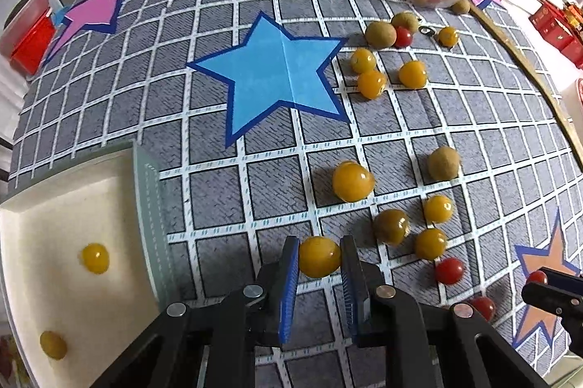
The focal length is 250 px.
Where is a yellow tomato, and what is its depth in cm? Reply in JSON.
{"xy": [318, 256], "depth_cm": 11.1}
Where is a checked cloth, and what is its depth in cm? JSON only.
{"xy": [400, 128], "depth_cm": 17.9}
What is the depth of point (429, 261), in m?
0.15
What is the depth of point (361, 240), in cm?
15.3
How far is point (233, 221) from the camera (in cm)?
14.6
